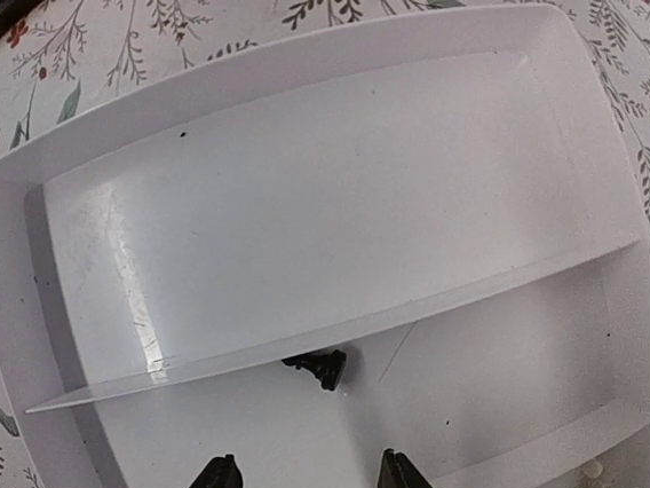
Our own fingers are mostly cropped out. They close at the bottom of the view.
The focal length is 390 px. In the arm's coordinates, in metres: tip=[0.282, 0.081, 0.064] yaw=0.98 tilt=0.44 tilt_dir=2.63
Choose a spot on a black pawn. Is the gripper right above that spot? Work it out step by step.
Black pawn: pixel (326, 367)
Going straight down, the gripper lands at: (310, 402)
Gap right in the picture ≈ 0.007 m
Gap up in the picture ≈ 0.017 m
Picture right, in the arm's axes = (cos(yaw), sin(yaw)) = (cos(0.98), sin(0.98)) = (0.557, 0.830)
Picture up, in the arm's axes = (-sin(yaw), cos(yaw)) = (-0.830, 0.557)
Move = gap right × picture right + gap up × picture up = 0.007 × (0.557, 0.830) + 0.017 × (-0.830, 0.557) = (-0.010, 0.015) m
New position = tip + move = (0.282, 0.081) + (-0.010, 0.015) = (0.272, 0.096) m
Distance to move = √((-0.010)² + 0.015²) = 0.018 m
Lined up (within 0.02 m)? 0.018 < 0.02, so yes
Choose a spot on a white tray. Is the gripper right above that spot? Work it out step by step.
White tray: pixel (349, 183)
Going straight down, the gripper lands at: (310, 402)
Gap right in the picture ≈ 0.018 m
Gap up in the picture ≈ 0.087 m
Picture right, in the arm's axes = (cos(yaw), sin(yaw)) = (cos(0.98), sin(0.98)) = (0.557, 0.830)
Picture up, in the arm's axes = (-sin(yaw), cos(yaw)) = (-0.830, 0.557)
Move = gap right × picture right + gap up × picture up = 0.018 × (0.557, 0.830) + 0.087 × (-0.830, 0.557) = (-0.062, 0.063) m
New position = tip + move = (0.282, 0.081) + (-0.062, 0.063) = (0.220, 0.144) m
Distance to move = √((-0.062)² + 0.063²) = 0.088 m
Lined up (within 0.02 m)? 0.088 ≥ 0.02, so no
